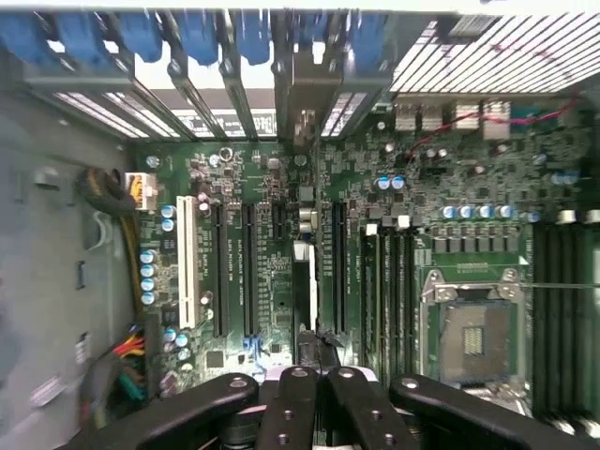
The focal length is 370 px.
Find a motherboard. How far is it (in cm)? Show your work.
Location: (384, 239)
Endpoints: (142, 247), (535, 255)
Size in the image = √((535 − 142)² + (255 − 247)²) = 393 px
Actual size ≈ 27.5 cm
Depth = focal length × actual size ÷ size in the image = 370 × 27.5 ÷ 393 = 25.9 cm
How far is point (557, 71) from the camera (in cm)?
18.3
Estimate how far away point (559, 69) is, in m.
0.180
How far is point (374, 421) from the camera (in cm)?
8.1
